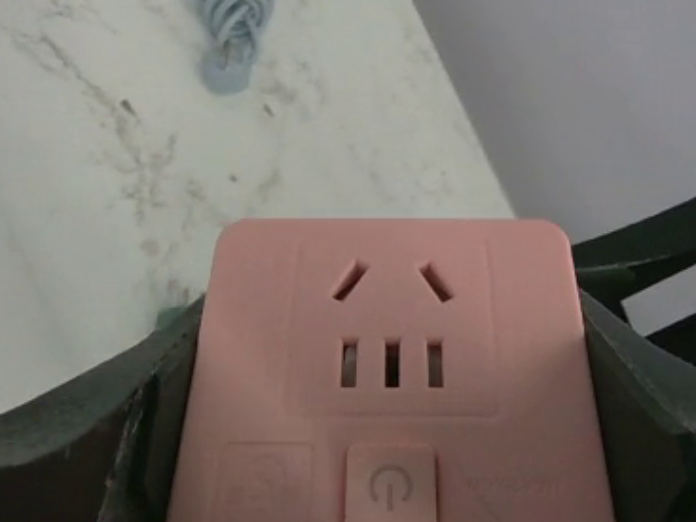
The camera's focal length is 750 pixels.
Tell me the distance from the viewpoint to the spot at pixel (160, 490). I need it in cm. 10.1 centimeters
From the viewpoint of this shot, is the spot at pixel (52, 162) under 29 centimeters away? no
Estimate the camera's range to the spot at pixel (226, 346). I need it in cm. 11.4 centimeters
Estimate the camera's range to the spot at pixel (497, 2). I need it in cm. 83.3 centimeters
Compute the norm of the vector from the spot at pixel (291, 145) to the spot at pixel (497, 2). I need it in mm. 356 millimeters
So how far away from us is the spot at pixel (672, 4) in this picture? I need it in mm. 713 millimeters
